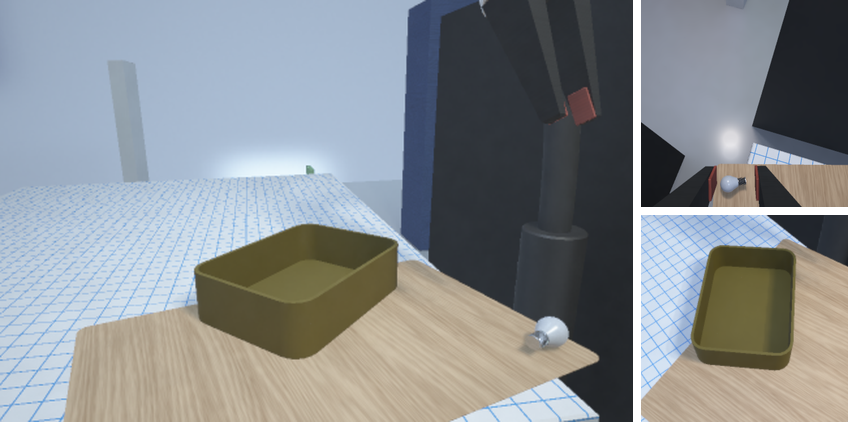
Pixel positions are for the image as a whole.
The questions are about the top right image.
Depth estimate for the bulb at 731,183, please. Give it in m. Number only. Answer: 0.32
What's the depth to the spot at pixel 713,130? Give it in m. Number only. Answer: 1.19
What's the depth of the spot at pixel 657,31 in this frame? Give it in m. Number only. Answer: 1.47
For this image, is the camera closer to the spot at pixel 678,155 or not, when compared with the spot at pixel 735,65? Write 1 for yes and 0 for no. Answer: 1
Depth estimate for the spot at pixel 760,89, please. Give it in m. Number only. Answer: 1.32
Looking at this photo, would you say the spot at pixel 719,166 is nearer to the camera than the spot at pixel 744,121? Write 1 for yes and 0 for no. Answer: 1
